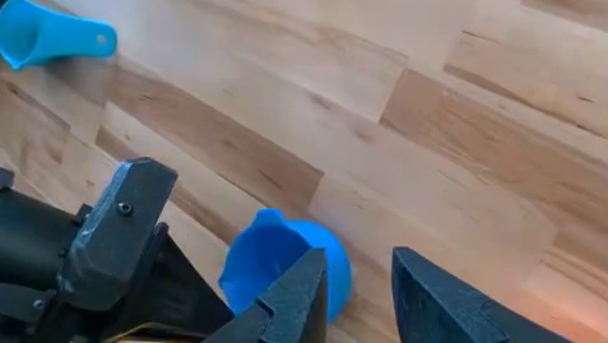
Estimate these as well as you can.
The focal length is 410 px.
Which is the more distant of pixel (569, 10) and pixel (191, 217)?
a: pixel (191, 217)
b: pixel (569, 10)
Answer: a: pixel (191, 217)
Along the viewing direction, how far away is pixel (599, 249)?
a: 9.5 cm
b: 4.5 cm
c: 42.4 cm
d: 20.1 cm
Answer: d: 20.1 cm
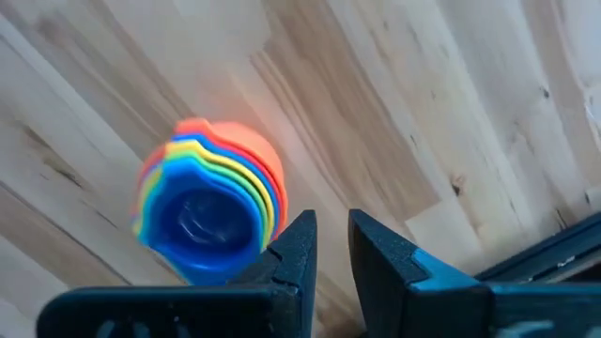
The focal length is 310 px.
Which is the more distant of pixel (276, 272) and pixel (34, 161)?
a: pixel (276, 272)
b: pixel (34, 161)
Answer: b: pixel (34, 161)
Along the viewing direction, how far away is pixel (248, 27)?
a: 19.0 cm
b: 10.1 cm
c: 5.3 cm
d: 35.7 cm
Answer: a: 19.0 cm
